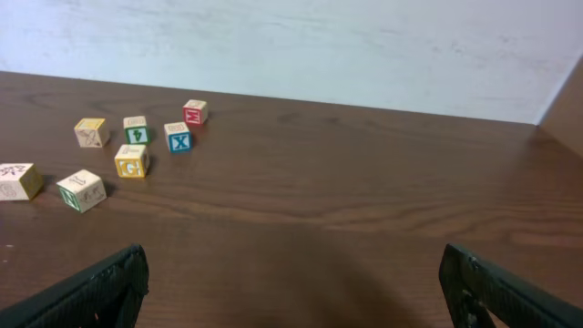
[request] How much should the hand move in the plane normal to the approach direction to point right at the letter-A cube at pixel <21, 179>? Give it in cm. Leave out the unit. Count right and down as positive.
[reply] [-27.8, 7.0]
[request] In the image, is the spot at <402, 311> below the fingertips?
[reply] yes
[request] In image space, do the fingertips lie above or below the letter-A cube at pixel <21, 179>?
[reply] below
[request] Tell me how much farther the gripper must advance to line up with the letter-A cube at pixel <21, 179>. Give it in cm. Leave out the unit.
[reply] 19.5
